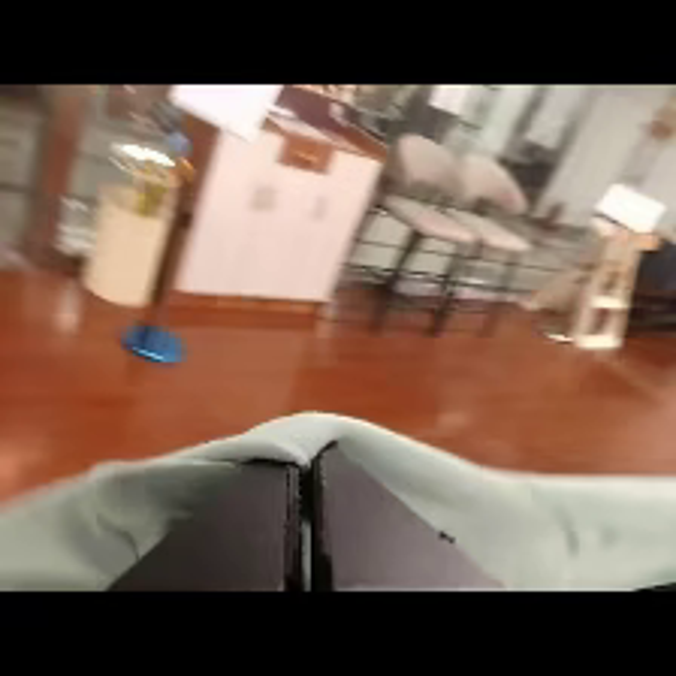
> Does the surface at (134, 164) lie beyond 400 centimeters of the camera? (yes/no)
No
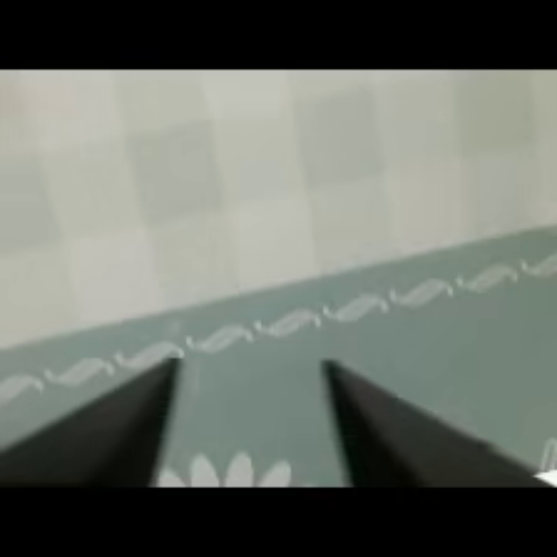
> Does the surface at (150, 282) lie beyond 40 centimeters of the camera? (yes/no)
No
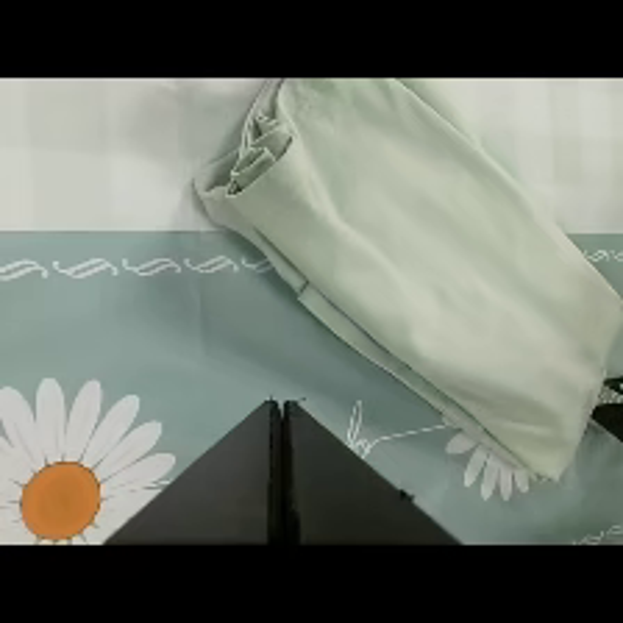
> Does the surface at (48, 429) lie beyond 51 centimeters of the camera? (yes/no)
No
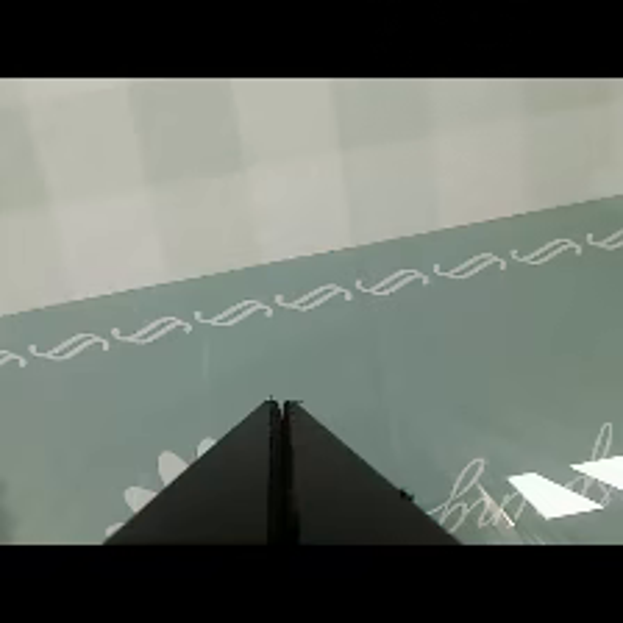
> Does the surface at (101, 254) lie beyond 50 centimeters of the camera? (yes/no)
No
